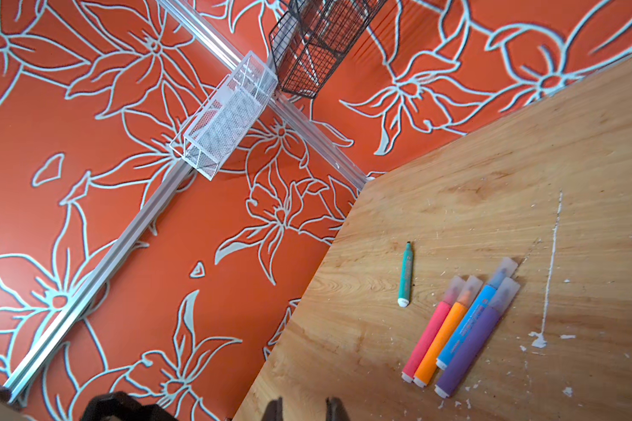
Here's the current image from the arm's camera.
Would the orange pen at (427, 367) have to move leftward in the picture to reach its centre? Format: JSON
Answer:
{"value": "yes"}
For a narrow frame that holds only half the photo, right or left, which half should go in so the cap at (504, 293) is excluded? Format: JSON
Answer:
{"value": "left"}
